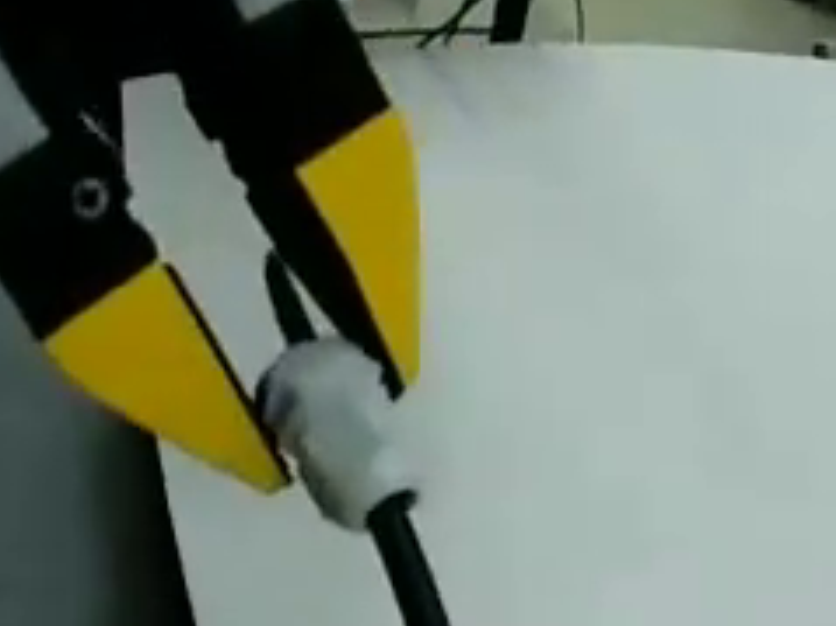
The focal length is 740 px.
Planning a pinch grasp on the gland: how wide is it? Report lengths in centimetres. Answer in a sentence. The real width of the gland is roughly 1.9 centimetres.
